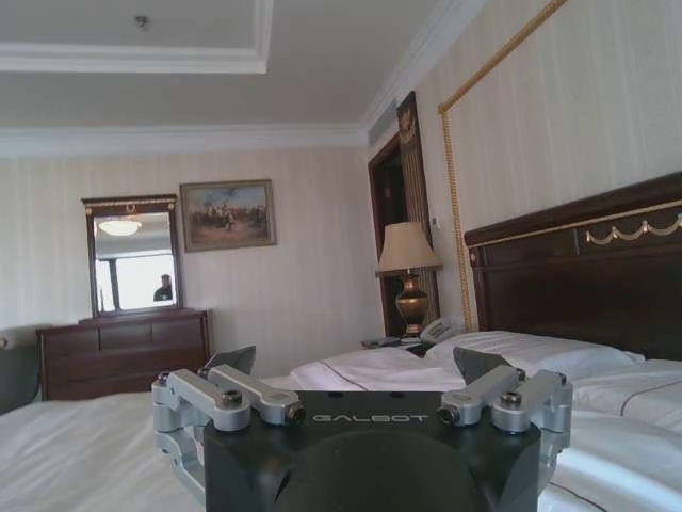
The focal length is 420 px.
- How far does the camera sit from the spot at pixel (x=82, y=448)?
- 104.9 centimetres
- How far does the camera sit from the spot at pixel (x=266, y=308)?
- 371.5 centimetres
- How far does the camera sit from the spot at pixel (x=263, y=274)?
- 373.1 centimetres
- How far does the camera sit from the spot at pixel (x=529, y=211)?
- 184.3 centimetres
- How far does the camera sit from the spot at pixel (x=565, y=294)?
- 161.9 centimetres
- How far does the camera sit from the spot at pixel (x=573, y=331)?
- 159.3 centimetres
